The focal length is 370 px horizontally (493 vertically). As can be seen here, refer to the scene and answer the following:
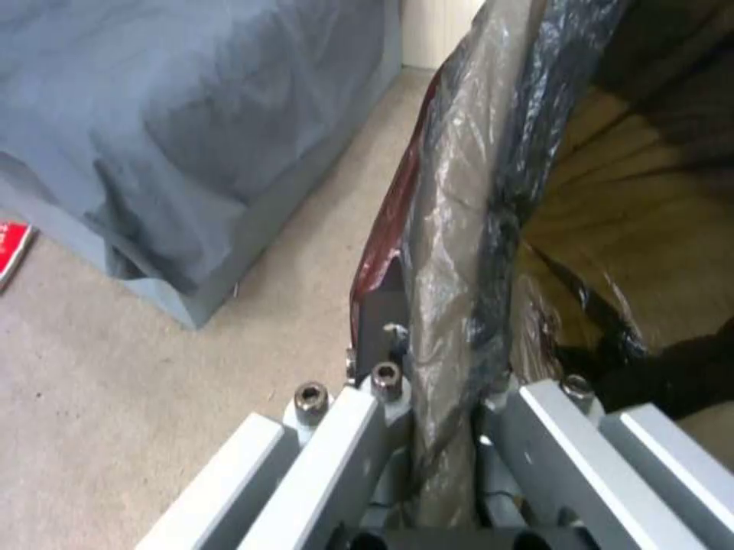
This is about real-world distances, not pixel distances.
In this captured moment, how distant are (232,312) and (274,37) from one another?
0.334 metres

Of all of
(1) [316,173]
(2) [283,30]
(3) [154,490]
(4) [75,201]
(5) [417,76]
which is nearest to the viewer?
(4) [75,201]

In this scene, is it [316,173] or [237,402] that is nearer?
[237,402]

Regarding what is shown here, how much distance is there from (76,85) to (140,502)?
0.400m

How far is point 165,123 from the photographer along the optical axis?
434 mm

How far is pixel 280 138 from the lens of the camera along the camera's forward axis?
1.951ft

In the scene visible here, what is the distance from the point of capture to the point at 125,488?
19.13 inches

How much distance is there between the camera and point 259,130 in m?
0.553

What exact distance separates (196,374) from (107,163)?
263 millimetres

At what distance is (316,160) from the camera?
771 mm

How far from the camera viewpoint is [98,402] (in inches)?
22.31

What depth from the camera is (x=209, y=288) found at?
0.607 metres

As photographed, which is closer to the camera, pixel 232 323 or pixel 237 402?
pixel 237 402

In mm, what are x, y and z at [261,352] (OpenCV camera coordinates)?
(-164, 86, 580)

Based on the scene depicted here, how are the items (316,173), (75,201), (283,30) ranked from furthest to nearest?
(316,173)
(283,30)
(75,201)

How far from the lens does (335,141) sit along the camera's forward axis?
2.673 ft

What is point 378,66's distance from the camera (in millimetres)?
897

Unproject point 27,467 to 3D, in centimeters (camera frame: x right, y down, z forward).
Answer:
(-47.4, 19.8, 51.9)

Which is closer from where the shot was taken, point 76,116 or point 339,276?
point 76,116

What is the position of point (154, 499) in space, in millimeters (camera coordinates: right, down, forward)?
(-273, 211, 474)

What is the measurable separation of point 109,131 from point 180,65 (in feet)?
0.363

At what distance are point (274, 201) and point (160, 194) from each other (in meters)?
0.267

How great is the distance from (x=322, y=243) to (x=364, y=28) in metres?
0.339
